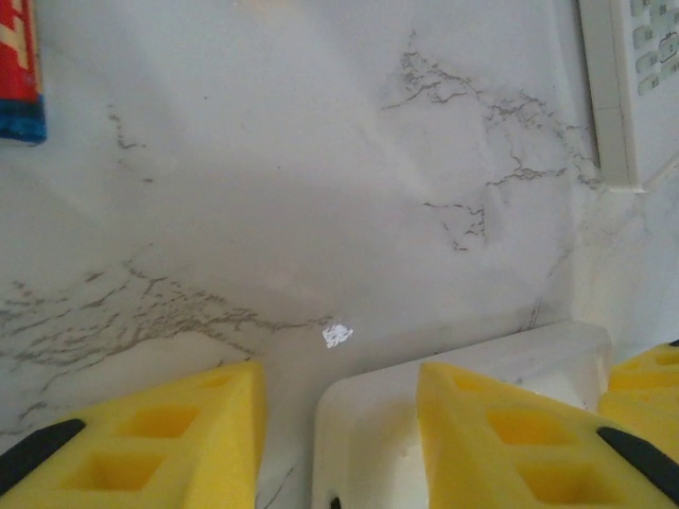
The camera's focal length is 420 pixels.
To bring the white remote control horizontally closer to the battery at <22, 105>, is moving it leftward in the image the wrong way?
no

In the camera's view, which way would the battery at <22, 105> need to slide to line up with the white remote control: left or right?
right

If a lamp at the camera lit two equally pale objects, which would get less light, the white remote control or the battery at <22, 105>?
the white remote control

